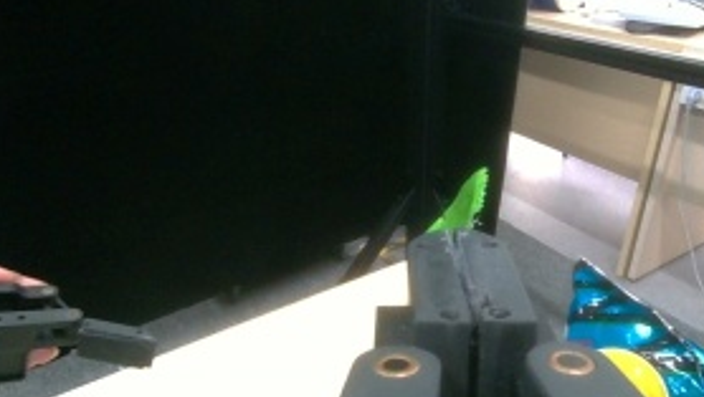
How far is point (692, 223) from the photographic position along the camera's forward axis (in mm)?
1719

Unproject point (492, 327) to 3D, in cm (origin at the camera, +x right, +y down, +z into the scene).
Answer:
(2.0, 1.8, 7.5)

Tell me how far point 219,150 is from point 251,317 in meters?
0.51

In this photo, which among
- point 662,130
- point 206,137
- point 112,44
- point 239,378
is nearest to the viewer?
point 239,378

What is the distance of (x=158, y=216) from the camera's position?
1323 millimetres

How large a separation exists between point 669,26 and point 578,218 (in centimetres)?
77.6

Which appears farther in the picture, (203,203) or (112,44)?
(203,203)

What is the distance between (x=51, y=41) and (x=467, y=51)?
905 mm

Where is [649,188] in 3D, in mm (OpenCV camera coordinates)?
(861, -30, 1526)

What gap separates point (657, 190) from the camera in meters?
1.52

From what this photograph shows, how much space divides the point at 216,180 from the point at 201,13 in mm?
374

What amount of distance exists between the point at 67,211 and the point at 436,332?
4.241ft

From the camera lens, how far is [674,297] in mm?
1595

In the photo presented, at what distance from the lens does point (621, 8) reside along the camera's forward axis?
1.60 meters

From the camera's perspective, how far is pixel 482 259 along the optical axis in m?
0.10

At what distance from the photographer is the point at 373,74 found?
1.45 meters

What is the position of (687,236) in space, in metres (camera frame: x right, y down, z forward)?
(1.114, 0.124, 1.729)

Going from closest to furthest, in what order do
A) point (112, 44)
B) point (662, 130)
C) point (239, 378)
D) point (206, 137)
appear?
1. point (239, 378)
2. point (112, 44)
3. point (206, 137)
4. point (662, 130)

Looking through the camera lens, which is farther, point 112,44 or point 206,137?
point 206,137

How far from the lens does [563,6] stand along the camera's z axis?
179.2 cm

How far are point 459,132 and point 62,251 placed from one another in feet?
3.30

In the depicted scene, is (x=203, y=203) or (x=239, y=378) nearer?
(x=239, y=378)

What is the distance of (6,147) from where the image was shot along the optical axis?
111.5 cm
